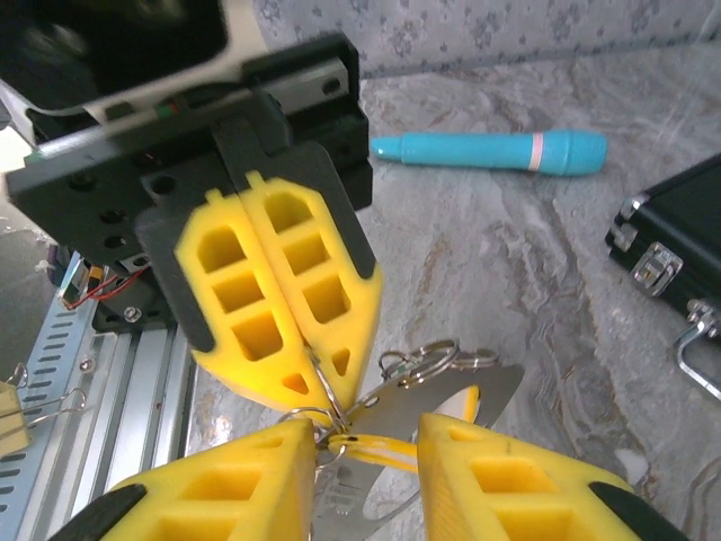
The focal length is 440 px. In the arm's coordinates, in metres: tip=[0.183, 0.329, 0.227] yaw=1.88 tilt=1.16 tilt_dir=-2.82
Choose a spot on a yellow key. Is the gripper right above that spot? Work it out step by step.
Yellow key: at (372, 444)
Where the gripper would land: (369, 463)
Gap right in the picture: about 0.000 m
Gap up in the picture: about 0.004 m
Picture right, in the arm's axes = (cos(yaw), sin(yaw)) = (cos(1.88), sin(1.88)) = (-0.304, 0.953)
Picture up, in the arm's axes = (-sin(yaw), cos(yaw)) = (-0.953, -0.304)
Move = gap right * picture right + gap up * picture up = 0.000 * (-0.304, 0.953) + 0.004 * (-0.953, -0.304) = (-0.004, -0.001) m
Target = tip + move = (0.183, 0.329) + (-0.004, -0.001) = (0.179, 0.328) m
Distance to move = sqrt((-0.004)^2 + (-0.001)^2) = 0.004 m
Lined up (within 0.02 m)? 0.004 < 0.02, so yes
